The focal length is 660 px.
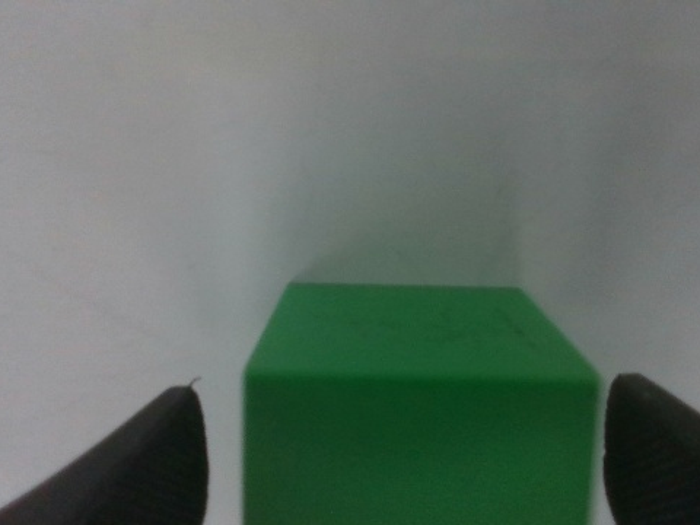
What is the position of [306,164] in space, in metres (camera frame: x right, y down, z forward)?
(-0.009, -0.020, 0.136)

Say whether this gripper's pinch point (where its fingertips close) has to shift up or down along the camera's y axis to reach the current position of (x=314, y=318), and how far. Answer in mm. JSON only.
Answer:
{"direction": "up", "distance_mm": 19}

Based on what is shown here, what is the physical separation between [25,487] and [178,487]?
66mm

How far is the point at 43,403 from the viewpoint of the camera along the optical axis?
0.482ft

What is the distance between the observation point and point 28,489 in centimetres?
15.1

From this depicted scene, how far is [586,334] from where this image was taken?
0.139 m

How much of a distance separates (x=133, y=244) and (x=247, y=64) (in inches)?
1.73

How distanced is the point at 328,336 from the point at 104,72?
0.072 m

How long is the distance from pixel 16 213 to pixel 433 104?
0.291ft

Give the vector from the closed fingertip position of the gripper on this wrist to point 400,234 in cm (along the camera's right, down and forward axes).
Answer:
(0.0, -3.5, 1.8)

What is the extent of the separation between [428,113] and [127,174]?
0.205 ft

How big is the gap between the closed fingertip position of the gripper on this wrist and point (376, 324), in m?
0.019

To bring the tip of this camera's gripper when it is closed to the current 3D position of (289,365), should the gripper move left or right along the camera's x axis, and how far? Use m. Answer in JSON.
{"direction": "left", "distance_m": 0.020}

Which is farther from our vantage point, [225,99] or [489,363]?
[225,99]

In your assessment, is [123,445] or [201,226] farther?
[201,226]

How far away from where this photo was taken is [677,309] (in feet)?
0.452

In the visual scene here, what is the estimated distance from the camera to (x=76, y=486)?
0.085 meters

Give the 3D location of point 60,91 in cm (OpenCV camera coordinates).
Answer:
(-5.8, -3.4, 13.7)

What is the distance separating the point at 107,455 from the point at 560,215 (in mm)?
95

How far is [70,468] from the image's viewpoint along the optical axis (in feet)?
0.296

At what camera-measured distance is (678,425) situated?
0.304 ft

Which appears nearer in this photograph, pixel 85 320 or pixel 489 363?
pixel 489 363

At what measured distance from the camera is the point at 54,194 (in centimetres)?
14.0

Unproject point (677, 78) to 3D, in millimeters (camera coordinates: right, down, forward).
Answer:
(65, -37, 129)

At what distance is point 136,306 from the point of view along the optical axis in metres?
0.142
